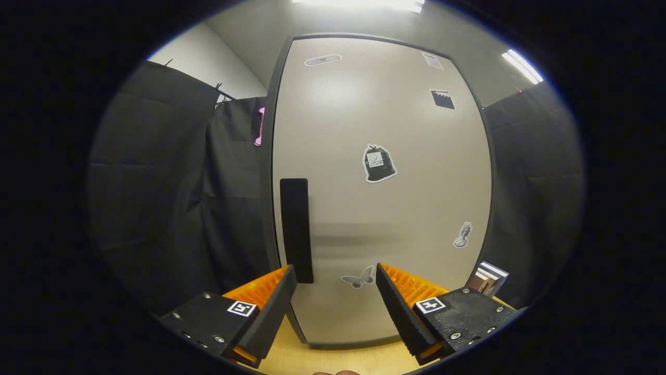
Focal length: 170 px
I'm checking: point column 338, row 132 further than 0.4 m from the camera?
No.
Quick one: depth of point column 433, row 83?
Roughly 0.199 m.
0.082 m: is point column 359, row 114 farther than that from the camera?
Yes.
What's the camera's distance to point column 351, row 138?
Roughly 0.208 m.
Point column 248, row 109 is how far from the camera?
Roughly 0.981 m.
